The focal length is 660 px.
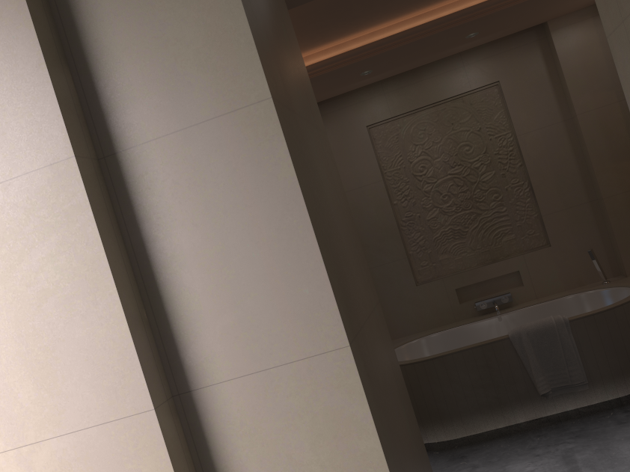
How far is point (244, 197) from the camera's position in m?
1.64

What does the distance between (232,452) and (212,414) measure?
108 mm

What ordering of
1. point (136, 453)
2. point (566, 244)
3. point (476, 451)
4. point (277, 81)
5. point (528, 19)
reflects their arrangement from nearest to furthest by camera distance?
point (136, 453) < point (277, 81) < point (476, 451) < point (528, 19) < point (566, 244)

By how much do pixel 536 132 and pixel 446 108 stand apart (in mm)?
707

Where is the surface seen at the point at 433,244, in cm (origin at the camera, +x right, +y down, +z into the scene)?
(94, 6, 521)

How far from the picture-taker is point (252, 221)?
1.64 metres

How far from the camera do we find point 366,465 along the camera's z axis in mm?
1613

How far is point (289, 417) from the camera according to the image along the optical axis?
5.40 ft

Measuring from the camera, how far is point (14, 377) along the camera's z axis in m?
1.66

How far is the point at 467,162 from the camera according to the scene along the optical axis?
514 centimetres

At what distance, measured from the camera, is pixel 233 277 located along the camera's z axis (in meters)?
1.66

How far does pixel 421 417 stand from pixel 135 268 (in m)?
2.99

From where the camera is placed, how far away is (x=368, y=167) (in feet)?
17.2

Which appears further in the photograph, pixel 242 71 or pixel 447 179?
pixel 447 179

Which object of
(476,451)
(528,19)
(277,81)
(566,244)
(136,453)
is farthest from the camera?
(566,244)

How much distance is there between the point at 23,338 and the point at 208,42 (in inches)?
33.8

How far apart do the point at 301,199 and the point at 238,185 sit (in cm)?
16

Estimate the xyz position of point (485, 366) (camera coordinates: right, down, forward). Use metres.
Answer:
(1.07, 0.82, 4.11)

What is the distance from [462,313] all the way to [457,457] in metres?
1.52

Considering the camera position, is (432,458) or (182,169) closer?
(182,169)

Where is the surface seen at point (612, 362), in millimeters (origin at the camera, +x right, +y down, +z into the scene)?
(1806, 768, 3972)

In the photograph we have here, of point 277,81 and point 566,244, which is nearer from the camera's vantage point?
point 277,81

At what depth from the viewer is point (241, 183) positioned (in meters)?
1.64
